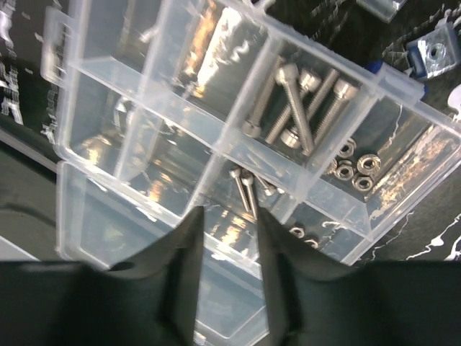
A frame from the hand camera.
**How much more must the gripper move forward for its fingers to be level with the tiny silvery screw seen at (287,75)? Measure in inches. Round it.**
Looking down the gripper's axis, the fingertips are behind the tiny silvery screw seen at (287,75) by 2 in.

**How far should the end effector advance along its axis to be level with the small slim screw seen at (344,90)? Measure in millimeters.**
The along-axis distance from the fingertips to the small slim screw seen at (344,90) works out to 47 mm.

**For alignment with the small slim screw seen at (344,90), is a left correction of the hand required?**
No

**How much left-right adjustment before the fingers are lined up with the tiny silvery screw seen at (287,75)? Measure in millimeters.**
Seen from the wrist camera, the tiny silvery screw seen at (287,75) is offset from the fingertips by 30 mm right.

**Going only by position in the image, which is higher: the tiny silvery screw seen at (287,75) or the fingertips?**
In the image, the tiny silvery screw seen at (287,75) appears higher than the fingertips.

